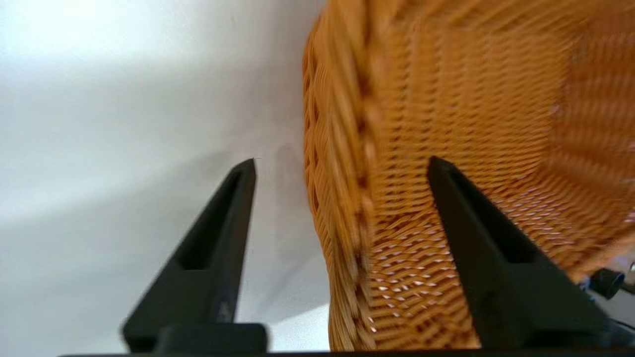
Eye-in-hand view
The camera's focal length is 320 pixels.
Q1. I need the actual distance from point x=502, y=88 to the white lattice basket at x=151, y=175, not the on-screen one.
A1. I'd need a view that shows the white lattice basket, and this one doesn't.

Q2. Find the basket and give the pixel.
A2. x=446, y=99

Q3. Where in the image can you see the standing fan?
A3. This photo doesn't show any standing fan.

